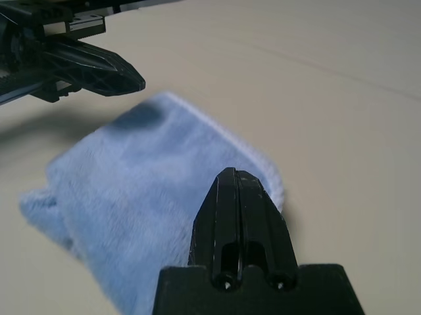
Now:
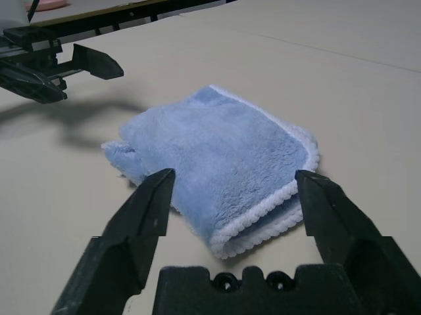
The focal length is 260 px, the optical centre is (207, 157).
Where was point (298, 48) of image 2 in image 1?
[266, 50]
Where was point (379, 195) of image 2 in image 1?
[355, 240]
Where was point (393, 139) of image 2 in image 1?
[366, 164]
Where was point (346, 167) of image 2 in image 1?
[319, 202]
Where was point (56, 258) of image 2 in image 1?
out of view
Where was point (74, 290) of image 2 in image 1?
on the gripper
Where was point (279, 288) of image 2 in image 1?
on the gripper
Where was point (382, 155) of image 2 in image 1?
[356, 186]
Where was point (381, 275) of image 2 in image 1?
on the gripper
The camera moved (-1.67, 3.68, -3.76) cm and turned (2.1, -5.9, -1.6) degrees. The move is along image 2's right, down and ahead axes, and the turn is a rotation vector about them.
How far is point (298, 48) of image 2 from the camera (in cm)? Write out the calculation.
In image 1: (266, 50)
Lens distortion: small
Without the rotation = (266, 50) rotated by (-2.1, 5.9, 1.6) degrees = (297, 60)
Parallax in y = 60 - 48 = 12 px
Pixels from centre = 60 - 157 = -97 px
Depth = (focal length * move down - pixels from centre * move ahead) / parallax = (260 * 3.68 - (-97) * (-3.76)) / 12 = (956.8 - 364.72) / 12 = 592.08 / 12 = 49.3 cm
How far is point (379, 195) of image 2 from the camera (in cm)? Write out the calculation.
In image 1: (355, 240)
Lens distortion: small
Without the rotation = (355, 240) rotated by (-2.1, 5.9, 1.6) degrees = (392, 262)
Parallax in y = 262 - 195 = 67 px
Pixels from centre = 262 - 157 = 105 px
Depth = (focal length * move down - pixels from centre * move ahead) / parallax = (260 * 3.68 - 105 * (-3.76)) / 67 = (956.8 - (-394.8)) / 67 = 1351.6 / 67 = 20.2 cm
